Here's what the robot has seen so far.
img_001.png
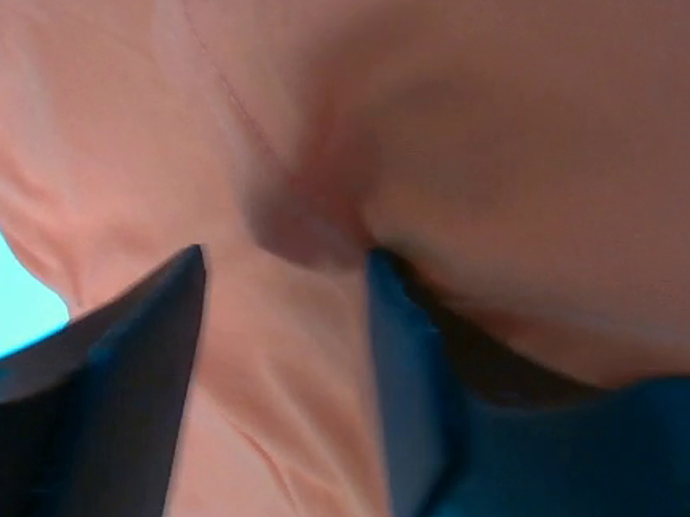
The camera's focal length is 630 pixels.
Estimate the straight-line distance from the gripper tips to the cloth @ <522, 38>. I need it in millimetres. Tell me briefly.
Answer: 74 mm.
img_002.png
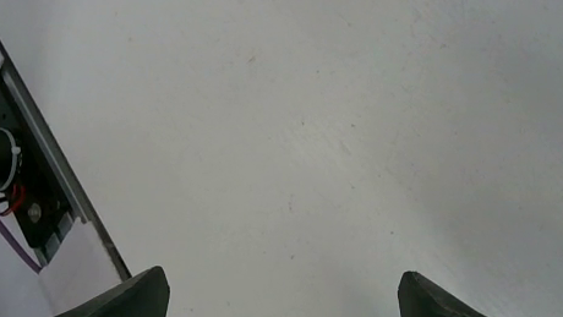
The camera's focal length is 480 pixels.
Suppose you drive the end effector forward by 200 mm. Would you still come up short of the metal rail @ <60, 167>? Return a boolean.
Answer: true
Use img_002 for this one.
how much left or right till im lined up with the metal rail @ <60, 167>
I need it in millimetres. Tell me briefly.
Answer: Estimate: 234 mm to the left.
